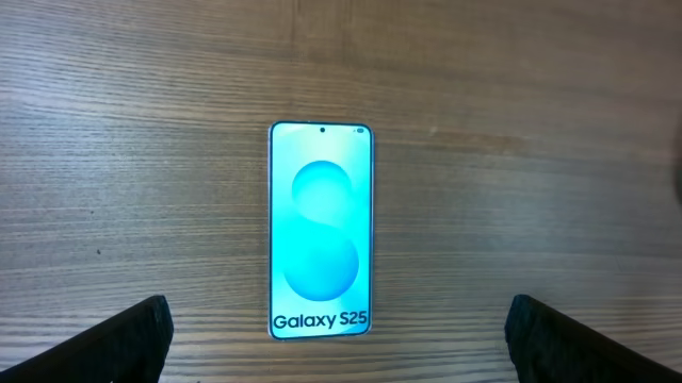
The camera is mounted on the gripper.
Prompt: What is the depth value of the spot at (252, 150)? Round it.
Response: Roughly 23 centimeters

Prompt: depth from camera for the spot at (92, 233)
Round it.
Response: Roughly 21 centimeters

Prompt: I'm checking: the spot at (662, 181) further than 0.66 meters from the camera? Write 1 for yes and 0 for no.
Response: 0

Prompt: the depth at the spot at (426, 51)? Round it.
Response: Roughly 25 centimeters

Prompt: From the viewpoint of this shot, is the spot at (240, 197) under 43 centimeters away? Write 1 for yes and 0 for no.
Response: 1

